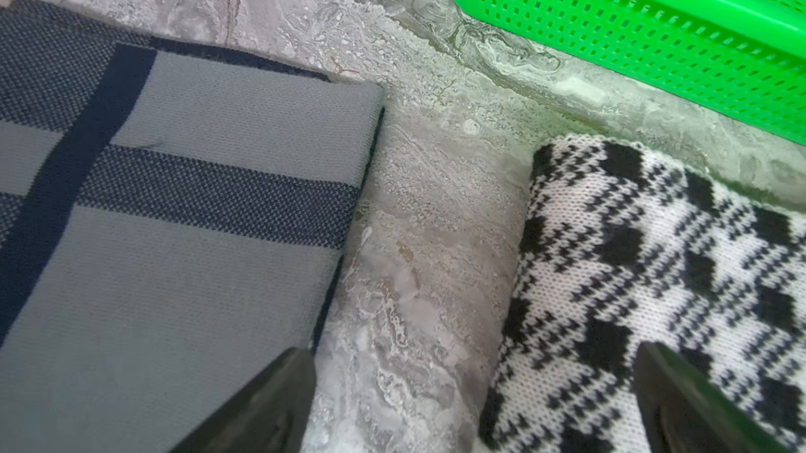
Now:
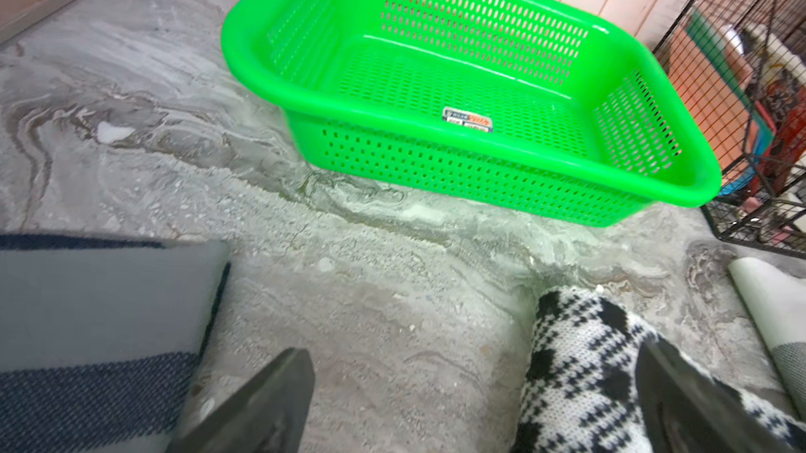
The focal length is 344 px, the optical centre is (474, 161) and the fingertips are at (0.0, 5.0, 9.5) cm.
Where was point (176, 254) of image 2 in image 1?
[339, 90]
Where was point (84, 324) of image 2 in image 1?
[274, 140]
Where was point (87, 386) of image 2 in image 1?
[280, 192]
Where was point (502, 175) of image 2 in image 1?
[696, 49]
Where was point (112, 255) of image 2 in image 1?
[290, 81]
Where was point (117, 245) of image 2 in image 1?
[293, 72]
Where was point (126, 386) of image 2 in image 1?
[307, 200]
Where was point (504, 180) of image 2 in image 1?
[696, 57]
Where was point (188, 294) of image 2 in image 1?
[350, 131]
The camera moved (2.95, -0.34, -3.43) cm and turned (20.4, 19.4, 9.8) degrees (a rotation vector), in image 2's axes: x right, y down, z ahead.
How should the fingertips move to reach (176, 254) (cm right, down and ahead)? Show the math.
In image 1: (339, 90)
Lens distortion: small
Corrected for the turn = (339, 90) rotated by (-20.4, -19.4, -9.8) degrees = (174, 254)
Disparity in x = 174 - 176 = -2 px, too small to triangulate
Depth ≈ 18.7 cm
Right of the camera ≈ -16.2 cm
Down from the camera ≈ 4.8 cm
Offset = (right, down, depth) - fingertips = (-16.2, 4.8, 18.7) - (0.0, 5.0, 9.5) = (-16.2, -0.2, 9.2) cm
If I closed now, would that point be between the fingertips? no
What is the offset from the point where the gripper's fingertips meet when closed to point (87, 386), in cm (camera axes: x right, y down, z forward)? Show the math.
In image 1: (280, 192)
Lens distortion: small, but non-square pixels can throw off triangulation
Depth ≈ 14.6 cm
Right of the camera ≈ -16.5 cm
Down from the camera ≈ 9.0 cm
Offset = (right, down, depth) - fingertips = (-16.5, 9.0, 14.6) - (0.0, 5.0, 9.5) = (-16.5, 4.0, 5.1) cm
If I closed now, would that point be between the fingertips? no
